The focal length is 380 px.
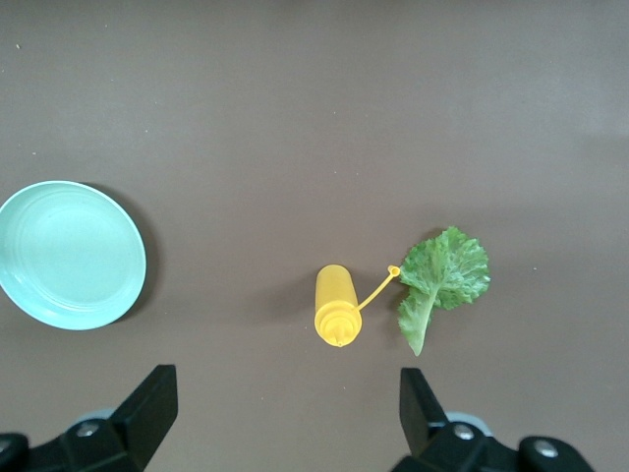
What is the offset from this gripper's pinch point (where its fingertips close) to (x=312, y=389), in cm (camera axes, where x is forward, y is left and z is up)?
(39.2, -0.4, -16.3)

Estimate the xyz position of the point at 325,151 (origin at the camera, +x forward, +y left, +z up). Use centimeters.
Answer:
(48.6, -1.1, 10.9)

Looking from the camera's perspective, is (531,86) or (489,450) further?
(531,86)

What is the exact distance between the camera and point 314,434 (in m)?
0.571

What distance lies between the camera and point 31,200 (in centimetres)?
48.0

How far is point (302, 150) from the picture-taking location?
485 mm

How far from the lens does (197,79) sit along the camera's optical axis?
18.38 inches

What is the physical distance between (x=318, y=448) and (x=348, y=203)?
0.377 m

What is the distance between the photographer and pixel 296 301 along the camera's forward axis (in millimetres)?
527

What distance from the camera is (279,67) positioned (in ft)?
1.524

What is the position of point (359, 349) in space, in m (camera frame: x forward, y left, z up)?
(0.543, -0.060, -0.160)

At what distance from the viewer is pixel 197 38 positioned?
1.501 feet

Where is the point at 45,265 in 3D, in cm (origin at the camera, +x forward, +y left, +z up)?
(50.8, 36.6, -3.8)

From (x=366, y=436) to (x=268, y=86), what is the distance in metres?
0.516

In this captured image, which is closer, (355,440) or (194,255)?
(194,255)

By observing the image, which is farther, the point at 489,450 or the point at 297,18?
the point at 297,18

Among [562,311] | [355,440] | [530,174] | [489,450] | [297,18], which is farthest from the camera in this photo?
[355,440]

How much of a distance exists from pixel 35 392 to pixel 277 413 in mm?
357

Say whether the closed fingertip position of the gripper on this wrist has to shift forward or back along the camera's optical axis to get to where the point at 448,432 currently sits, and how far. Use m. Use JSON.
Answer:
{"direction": "back", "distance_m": 0.059}

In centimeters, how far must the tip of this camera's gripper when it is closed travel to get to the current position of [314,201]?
35.2

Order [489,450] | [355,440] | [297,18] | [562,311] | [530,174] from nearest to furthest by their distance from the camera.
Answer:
[489,450], [297,18], [530,174], [562,311], [355,440]

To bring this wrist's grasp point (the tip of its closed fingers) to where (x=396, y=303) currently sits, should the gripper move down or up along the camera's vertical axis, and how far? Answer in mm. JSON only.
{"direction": "down", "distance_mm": 32}

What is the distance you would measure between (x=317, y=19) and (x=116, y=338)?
0.504m

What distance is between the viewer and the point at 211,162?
488 mm

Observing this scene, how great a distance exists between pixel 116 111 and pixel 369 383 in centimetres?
50.3

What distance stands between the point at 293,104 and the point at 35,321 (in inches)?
18.41

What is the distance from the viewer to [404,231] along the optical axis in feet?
1.667
